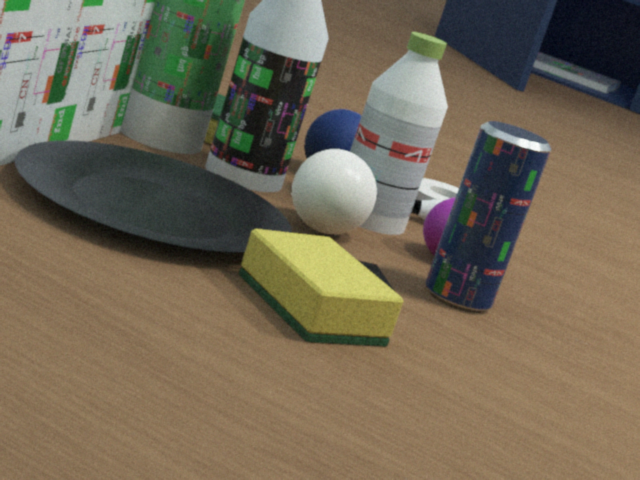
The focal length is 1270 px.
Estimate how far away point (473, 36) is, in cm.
224.7
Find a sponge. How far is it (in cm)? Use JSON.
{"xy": [320, 289], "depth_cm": 77.1}
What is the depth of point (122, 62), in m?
1.044
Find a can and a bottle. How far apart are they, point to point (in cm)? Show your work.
Can: at (487, 216), depth: about 90.1 cm
Bottle: at (401, 131), depth: about 102.4 cm
Offset across the image: about 8.9 cm
Depth offset = 102.4 - 90.1 = 12.3 cm
Straight-line distance = sqrt(offset across the image^2 + depth offset^2) = sqrt(8.9^2 + 12.3^2) = 15.2 cm
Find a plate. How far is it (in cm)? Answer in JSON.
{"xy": [148, 194], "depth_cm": 94.4}
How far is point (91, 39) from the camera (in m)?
0.974
